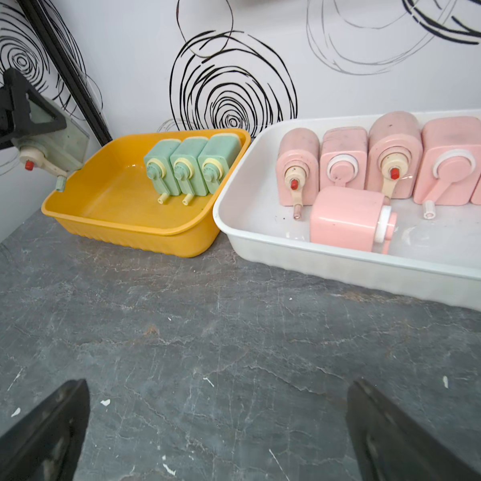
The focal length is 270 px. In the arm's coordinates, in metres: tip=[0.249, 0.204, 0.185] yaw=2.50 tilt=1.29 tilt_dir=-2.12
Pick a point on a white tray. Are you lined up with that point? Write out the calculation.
White tray: pixel (439, 251)
Spot straight below the gripper: (284, 477)
Gap right in the image: about 0.199 m
Gap up in the image: about 0.173 m
Image right, in the arm's axes = (cos(yaw), sin(yaw)) = (cos(2.50), sin(2.50)) = (-0.801, 0.598)
Image up, in the arm's axes = (-sin(yaw), cos(yaw)) = (-0.598, -0.801)
Move = gap right * image right + gap up * image up = 0.199 * (-0.801, 0.598) + 0.173 * (-0.598, -0.801) = (-0.263, -0.020) m
Goal = tip + move = (0.249, 0.204) + (-0.263, -0.020) = (-0.014, 0.184) m
Length of the move = sqrt((-0.263)^2 + (-0.020)^2) = 0.264 m
Lined up (within 0.02 m)? 0.264 >= 0.02, so no
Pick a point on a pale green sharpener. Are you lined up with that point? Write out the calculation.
Pale green sharpener: pixel (158, 167)
Spot straight below the gripper: (284, 477)
Gap right in the image: about -0.139 m
Gap up in the image: about 0.379 m
Image right, in the arm's axes = (cos(yaw), sin(yaw)) = (cos(2.50), sin(2.50)) = (-0.801, 0.598)
Image up, in the arm's axes = (-sin(yaw), cos(yaw)) = (-0.598, -0.801)
Move = gap right * image right + gap up * image up = -0.139 * (-0.801, 0.598) + 0.379 * (-0.598, -0.801) = (-0.115, -0.387) m
Goal = tip + move = (0.249, 0.204) + (-0.115, -0.387) = (0.134, -0.183) m
Length of the move = sqrt((-0.115)^2 + (-0.387)^2) = 0.404 m
Lined up (within 0.02 m)? 0.404 >= 0.02, so no
